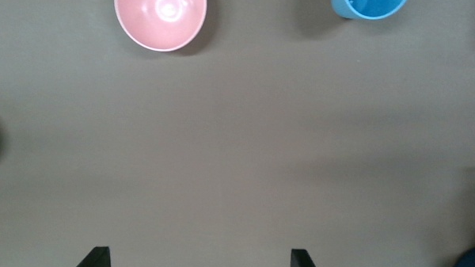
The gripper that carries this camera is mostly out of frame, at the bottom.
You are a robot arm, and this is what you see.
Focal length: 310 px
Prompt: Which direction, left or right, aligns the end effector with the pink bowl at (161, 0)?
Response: Left.

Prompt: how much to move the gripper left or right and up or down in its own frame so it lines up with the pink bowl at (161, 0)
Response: 0.085 meters left, 0.248 meters up.

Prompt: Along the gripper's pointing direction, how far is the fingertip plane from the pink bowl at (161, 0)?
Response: Approximately 0.351 meters.

